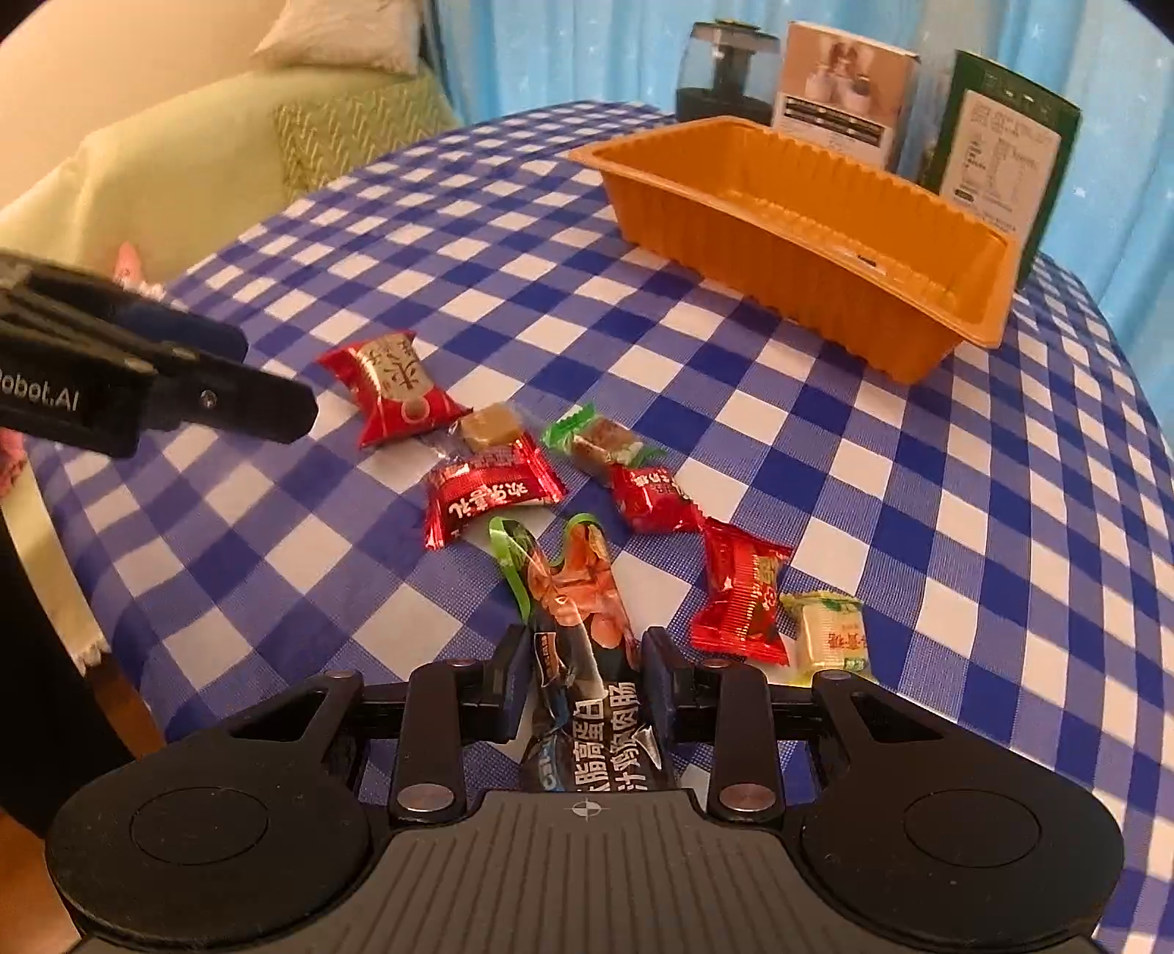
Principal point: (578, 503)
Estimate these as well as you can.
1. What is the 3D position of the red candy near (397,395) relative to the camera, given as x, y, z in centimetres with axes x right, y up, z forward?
[-7.6, 4.5, 20.9]
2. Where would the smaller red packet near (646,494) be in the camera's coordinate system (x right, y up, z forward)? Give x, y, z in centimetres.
[2.0, 0.4, 18.9]
